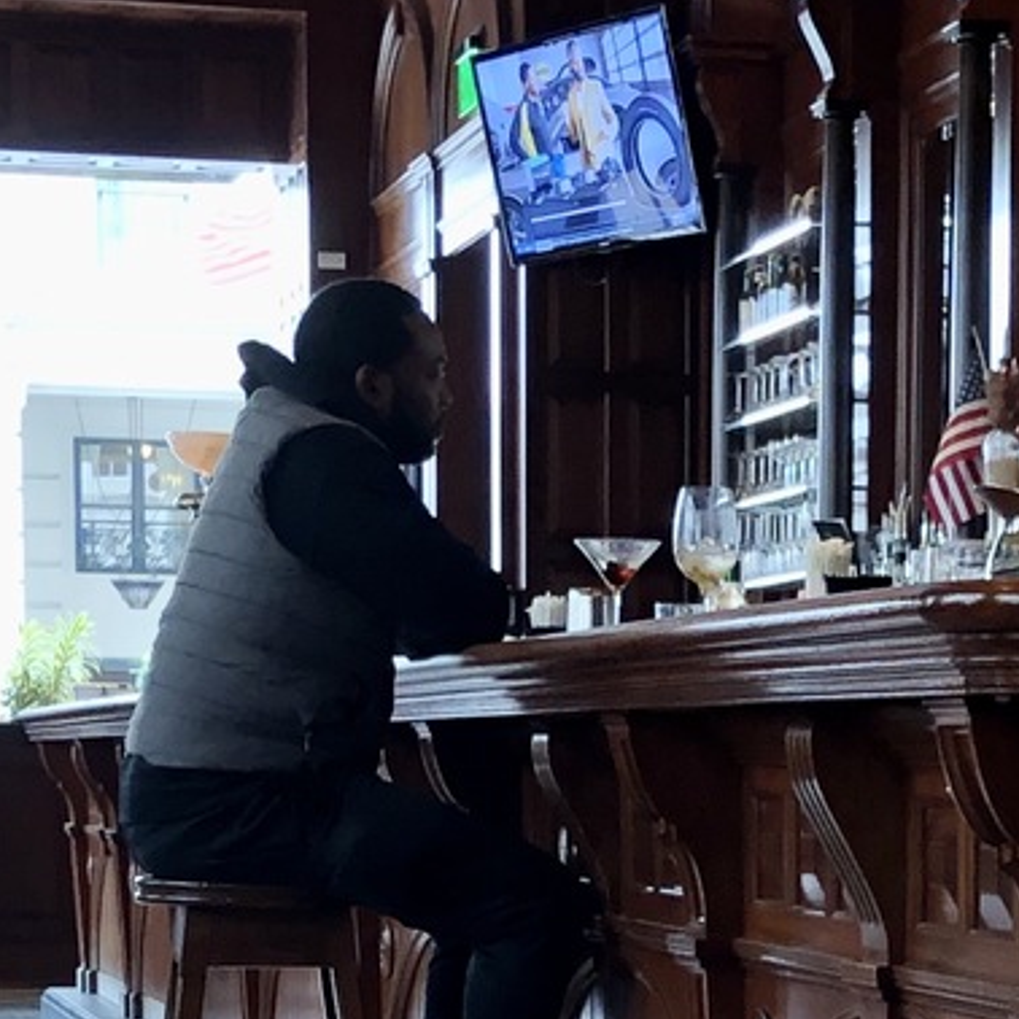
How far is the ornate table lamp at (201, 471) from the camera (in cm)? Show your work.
Opposite edges: (217, 431), (183, 510)
Real span ≈ 32.6 cm
Apparent span = √((217 - 183)² + (510 - 431)²) = 86 px
Focal length ≈ 2830 px
Distance from the camera = focal length · real span / apparent span = 2830 · 32.6 / 86 = 1072.8 cm
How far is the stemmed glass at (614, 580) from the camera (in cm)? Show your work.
Opposite edges: (573, 544), (661, 545)
Real span ≈ 13.4 cm
Apparent span = √((661 - 573)² + (545 - 544)²) = 88 px
Distance from the camera = focal length · real span / apparent span = 2830 · 13.4 / 88 = 430.9 cm
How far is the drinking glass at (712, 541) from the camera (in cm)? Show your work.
Opposite edges: (702, 486), (709, 610)
Real span ≈ 17.5 cm
Apparent span = √((709 - 702)² + (610 - 486)²) = 124 px
Distance from the camera = focal length · real span / apparent span = 2830 · 17.5 / 124 = 399.4 cm
